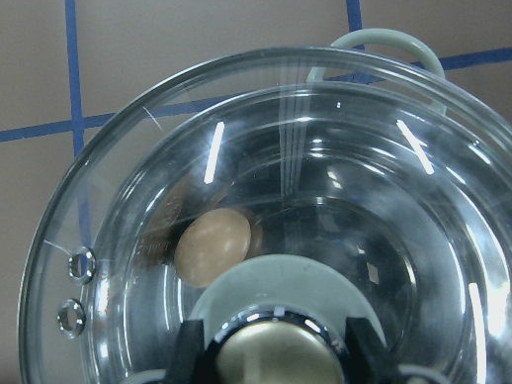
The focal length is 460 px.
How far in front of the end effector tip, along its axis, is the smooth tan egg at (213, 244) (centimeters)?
11.5 centimeters
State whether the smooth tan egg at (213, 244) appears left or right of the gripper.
Left
